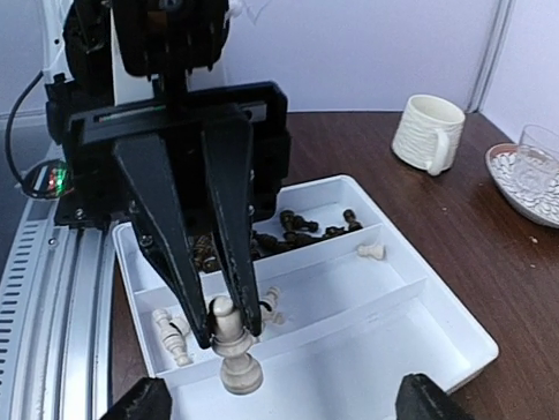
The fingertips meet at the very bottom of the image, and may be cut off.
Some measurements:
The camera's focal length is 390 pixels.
L/R offset to the white two-compartment tray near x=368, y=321 from the tips? Report lengths in cm.
right: 8.2

Along the tool's pointing axis, how far past the tip is the white two-compartment tray? Report lengths in cm.
20.6

